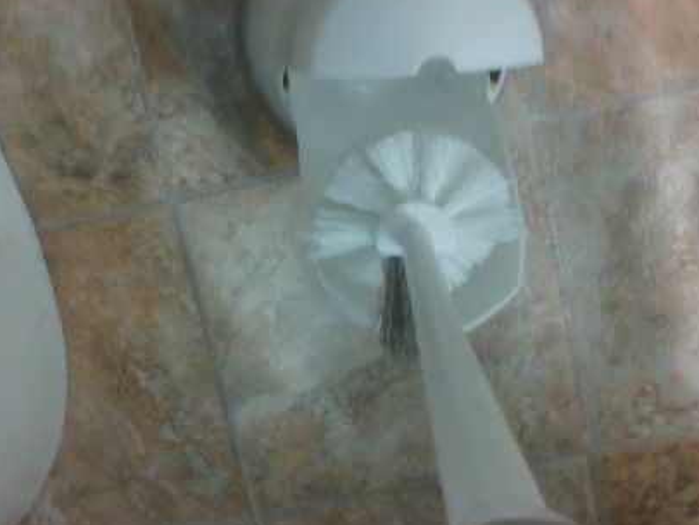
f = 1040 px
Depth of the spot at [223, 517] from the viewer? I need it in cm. 60.4
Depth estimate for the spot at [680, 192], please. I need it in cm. 56.4
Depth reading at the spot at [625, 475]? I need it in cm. 61.2
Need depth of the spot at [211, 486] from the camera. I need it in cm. 59.8
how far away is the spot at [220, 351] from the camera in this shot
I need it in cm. 57.4
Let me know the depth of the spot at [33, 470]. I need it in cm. 56.5
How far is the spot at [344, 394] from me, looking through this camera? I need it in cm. 58.7
